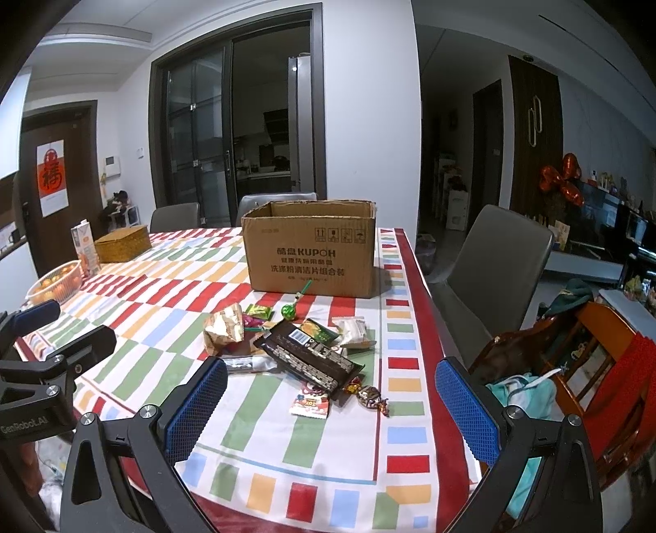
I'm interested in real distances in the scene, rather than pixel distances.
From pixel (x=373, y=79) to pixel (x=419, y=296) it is 1.459 m.
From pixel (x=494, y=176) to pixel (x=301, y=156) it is 2.305 m.
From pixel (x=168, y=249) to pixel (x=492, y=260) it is 1.111 m.
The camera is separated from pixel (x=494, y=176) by 2.377 m.
